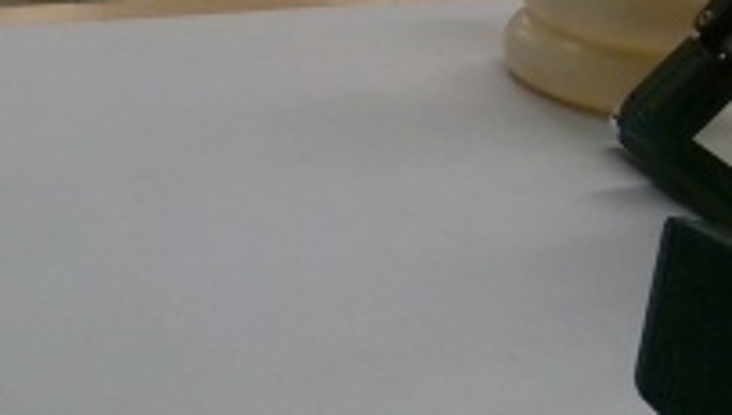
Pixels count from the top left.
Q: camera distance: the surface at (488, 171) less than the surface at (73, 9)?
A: Yes.
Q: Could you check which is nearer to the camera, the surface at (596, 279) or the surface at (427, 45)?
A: surface at (596, 279)
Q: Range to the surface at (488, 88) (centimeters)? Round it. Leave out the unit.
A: 43
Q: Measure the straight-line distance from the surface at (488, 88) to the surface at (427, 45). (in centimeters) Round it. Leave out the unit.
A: 6
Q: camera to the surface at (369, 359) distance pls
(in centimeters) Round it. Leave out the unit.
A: 22
